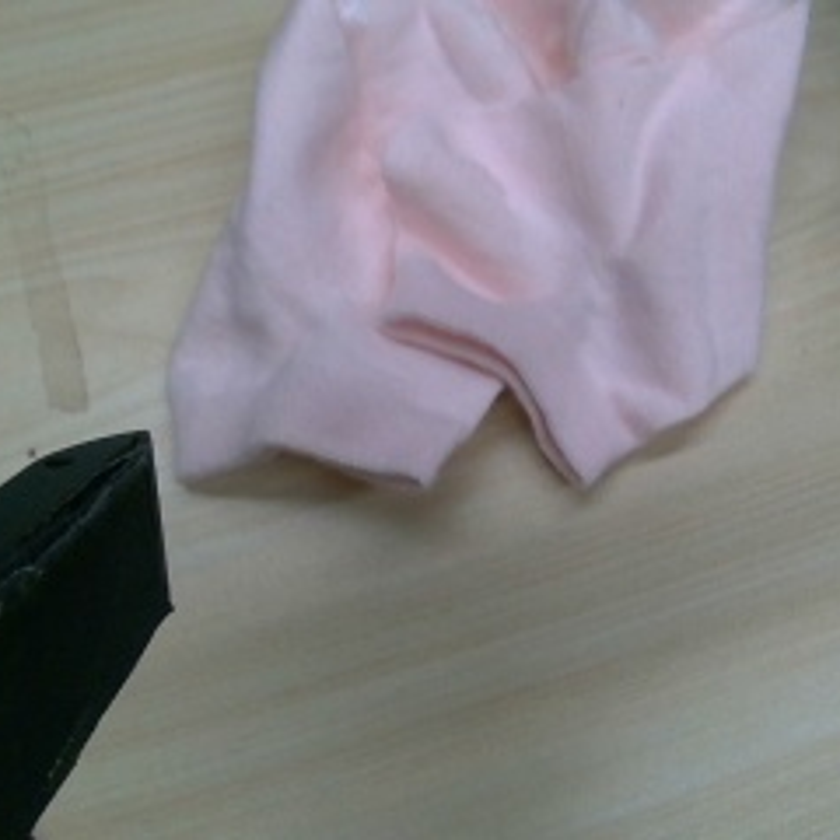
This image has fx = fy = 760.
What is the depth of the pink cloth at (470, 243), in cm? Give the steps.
True size ≈ 13.2 cm
Endpoints: (222, 243), (764, 243)
Size in the image = 764 − 222 = 542 px
Distance from the camera = focal length × true size / size in the image = 760 × 13.2 / 542 = 18.5 cm
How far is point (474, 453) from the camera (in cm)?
18.0
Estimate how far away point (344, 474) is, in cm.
17.8
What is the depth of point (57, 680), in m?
0.068
